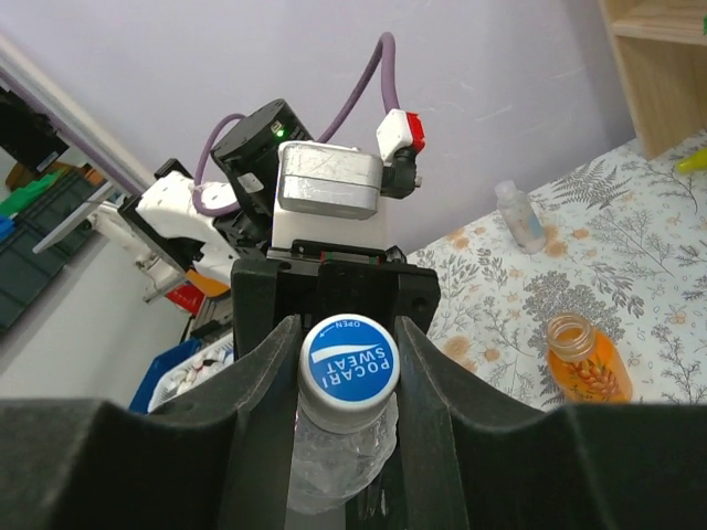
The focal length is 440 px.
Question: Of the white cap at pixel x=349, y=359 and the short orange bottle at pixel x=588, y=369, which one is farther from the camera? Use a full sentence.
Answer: Checking the short orange bottle at pixel x=588, y=369 against the white cap at pixel x=349, y=359, the farther from the camera turns out to be the short orange bottle.

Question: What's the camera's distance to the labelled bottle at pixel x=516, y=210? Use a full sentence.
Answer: The labelled bottle at pixel x=516, y=210 has a depth from the camera of 0.600 metres.

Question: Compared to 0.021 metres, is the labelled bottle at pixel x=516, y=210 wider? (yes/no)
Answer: yes

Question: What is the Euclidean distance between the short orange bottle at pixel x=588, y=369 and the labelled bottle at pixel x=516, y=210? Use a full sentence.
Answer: The straight-line distance between the short orange bottle at pixel x=588, y=369 and the labelled bottle at pixel x=516, y=210 is 0.273 metres.

